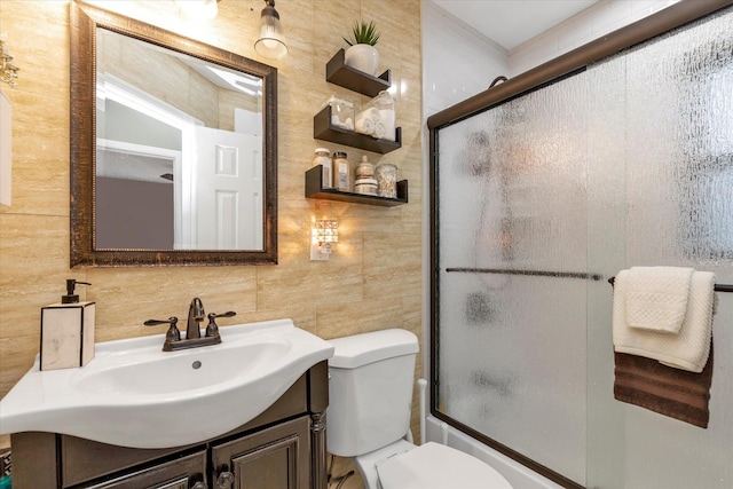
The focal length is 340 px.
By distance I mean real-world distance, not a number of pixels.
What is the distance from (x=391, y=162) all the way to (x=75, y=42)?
1.22 m

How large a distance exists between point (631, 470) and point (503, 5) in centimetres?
219

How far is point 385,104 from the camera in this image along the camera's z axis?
1519 mm

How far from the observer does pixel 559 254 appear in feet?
4.29

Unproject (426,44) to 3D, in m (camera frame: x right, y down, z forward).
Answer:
(0.33, -1.09, 1.81)

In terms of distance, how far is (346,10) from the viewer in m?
1.54

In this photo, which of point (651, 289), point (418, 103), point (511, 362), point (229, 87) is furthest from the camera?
point (418, 103)

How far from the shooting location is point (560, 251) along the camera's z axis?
1.30m

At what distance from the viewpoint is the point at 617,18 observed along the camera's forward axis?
175cm

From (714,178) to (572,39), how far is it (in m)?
1.41

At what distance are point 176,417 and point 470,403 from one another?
140 cm

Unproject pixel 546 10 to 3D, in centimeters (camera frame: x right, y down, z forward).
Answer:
(100, -130, 186)

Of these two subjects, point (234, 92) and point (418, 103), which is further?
point (418, 103)

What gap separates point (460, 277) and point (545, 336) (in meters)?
0.47

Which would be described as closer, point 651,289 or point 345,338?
point 651,289

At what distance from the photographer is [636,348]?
3.35ft

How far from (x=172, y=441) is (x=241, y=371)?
13.0 inches

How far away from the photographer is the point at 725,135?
3.09 feet

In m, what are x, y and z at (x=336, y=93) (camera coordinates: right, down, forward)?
(-0.14, -0.68, 1.51)

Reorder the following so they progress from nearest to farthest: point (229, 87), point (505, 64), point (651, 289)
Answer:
point (651, 289) → point (229, 87) → point (505, 64)

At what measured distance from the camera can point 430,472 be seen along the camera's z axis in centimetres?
116

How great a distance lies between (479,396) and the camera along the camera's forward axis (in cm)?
163

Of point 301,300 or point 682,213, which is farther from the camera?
point 301,300
